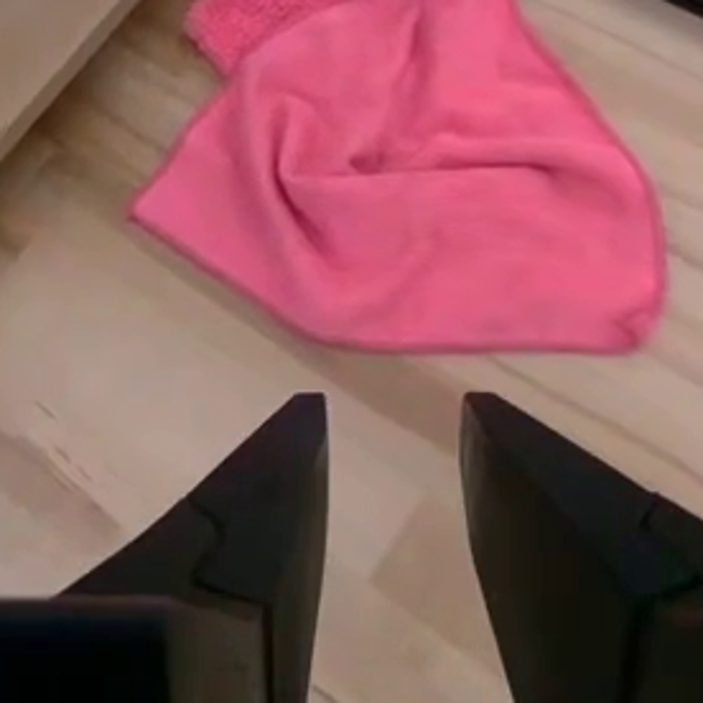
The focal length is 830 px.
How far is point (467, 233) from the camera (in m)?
0.402
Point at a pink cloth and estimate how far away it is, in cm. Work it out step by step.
Pixel: (398, 184)
Edges: (174, 152), (627, 152)
Apparent span = 627 - 174 = 453 px
Actual span ≈ 23.3 cm
Distance = focal length * actual span / apparent span = 830 * 23.3 / 453 = 42.7 cm
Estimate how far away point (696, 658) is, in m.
0.053
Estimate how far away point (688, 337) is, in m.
0.387
